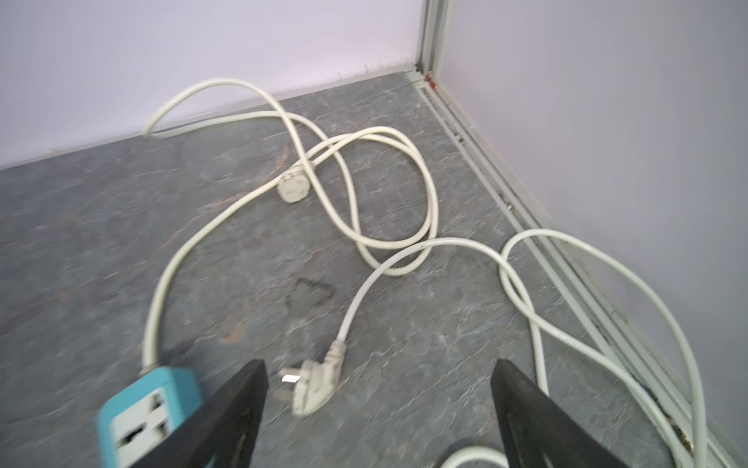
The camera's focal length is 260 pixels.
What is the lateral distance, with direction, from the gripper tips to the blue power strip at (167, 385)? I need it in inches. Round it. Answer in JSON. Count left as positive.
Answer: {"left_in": 6}
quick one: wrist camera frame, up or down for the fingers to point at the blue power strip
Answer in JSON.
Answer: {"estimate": "down"}
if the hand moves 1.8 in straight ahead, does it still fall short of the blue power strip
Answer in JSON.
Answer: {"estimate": true}
